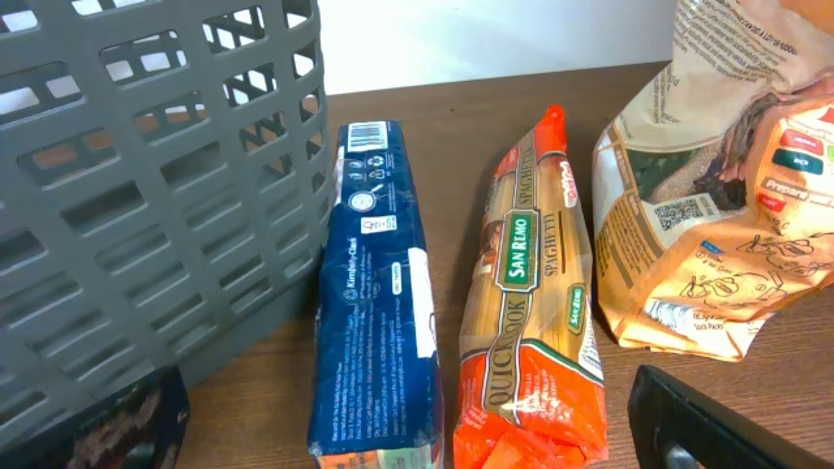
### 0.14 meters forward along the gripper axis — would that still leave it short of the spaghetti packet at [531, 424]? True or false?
False.

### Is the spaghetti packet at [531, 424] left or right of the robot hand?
Right.

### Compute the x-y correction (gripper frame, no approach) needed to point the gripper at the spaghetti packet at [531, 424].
Right by 0.050 meters; down by 0.079 meters.

